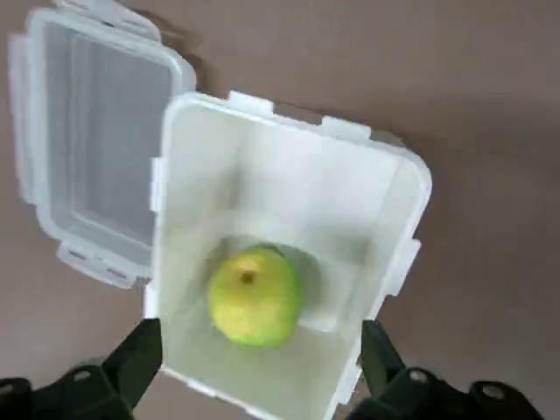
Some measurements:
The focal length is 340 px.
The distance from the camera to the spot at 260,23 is 0.26 m.
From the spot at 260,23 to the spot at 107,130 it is 0.18 m.
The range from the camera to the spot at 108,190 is 0.36 m.
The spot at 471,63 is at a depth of 0.23 m.
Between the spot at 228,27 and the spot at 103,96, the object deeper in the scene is the spot at 103,96.
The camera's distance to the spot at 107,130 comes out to 0.33 m.
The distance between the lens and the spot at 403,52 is 0.24 m.
